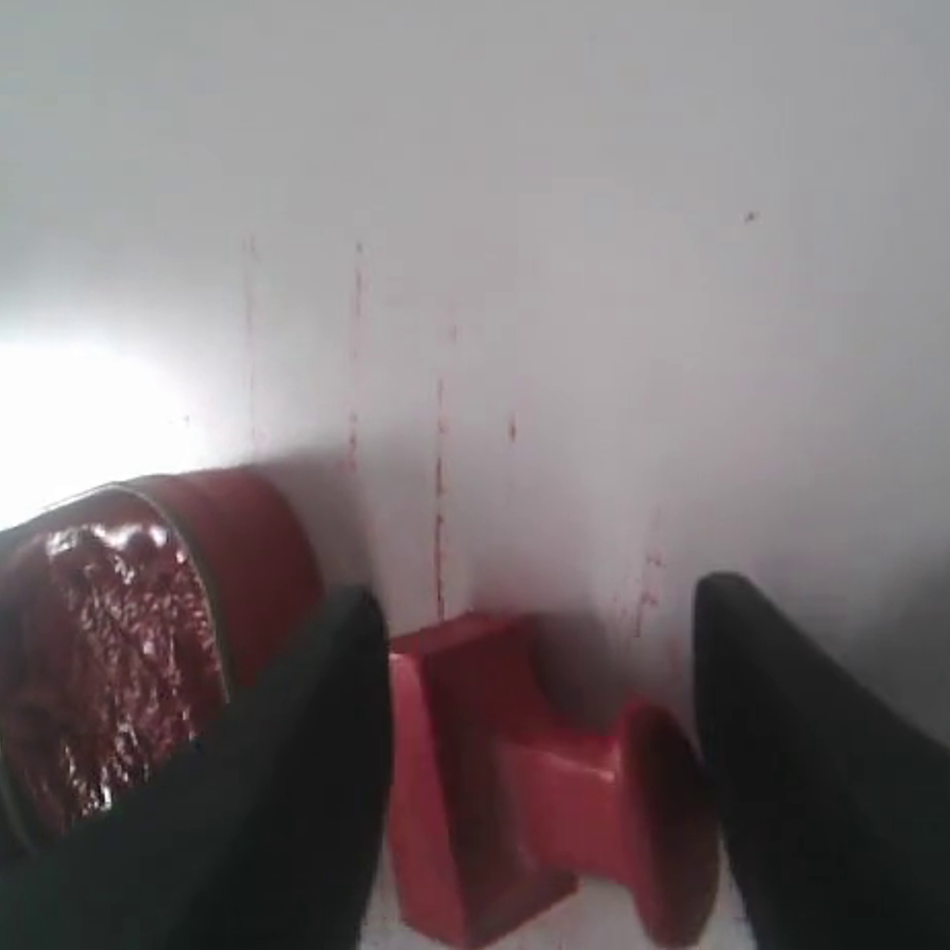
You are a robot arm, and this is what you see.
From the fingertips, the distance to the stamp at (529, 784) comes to 0.02 metres.
